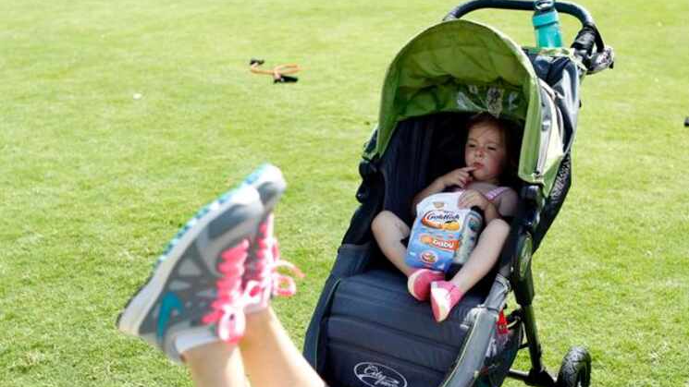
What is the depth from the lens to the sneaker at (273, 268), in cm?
199.3
